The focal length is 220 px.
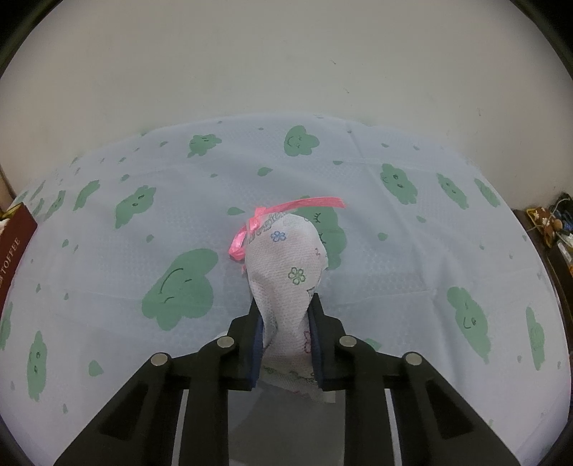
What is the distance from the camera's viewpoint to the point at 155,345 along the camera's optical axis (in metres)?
0.10

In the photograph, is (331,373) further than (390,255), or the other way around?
(390,255)

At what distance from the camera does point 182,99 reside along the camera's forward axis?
26.2 centimetres

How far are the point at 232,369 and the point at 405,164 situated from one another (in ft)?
0.92

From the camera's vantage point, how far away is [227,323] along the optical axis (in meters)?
0.12

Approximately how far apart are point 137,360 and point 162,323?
0.099ft

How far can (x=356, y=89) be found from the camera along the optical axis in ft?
0.84

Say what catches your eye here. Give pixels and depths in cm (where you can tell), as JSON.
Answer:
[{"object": "white floral pouch", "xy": [287, 265], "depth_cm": 10.4}, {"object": "dark red box marked TOFFEE", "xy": [14, 247]}, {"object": "pink ribbon", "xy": [255, 223]}]

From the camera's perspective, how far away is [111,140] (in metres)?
0.29

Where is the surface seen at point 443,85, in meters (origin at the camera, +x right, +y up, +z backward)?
(0.254, 0.254, -0.219)

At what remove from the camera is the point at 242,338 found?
0.264ft

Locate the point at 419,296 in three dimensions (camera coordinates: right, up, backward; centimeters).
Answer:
(9.1, -3.6, -12.8)

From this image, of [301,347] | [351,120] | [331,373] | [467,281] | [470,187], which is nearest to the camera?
[331,373]

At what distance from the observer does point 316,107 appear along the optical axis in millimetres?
283

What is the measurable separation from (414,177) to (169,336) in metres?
0.28

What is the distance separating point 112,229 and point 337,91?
332mm

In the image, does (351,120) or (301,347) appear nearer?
(301,347)

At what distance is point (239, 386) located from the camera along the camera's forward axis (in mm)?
63
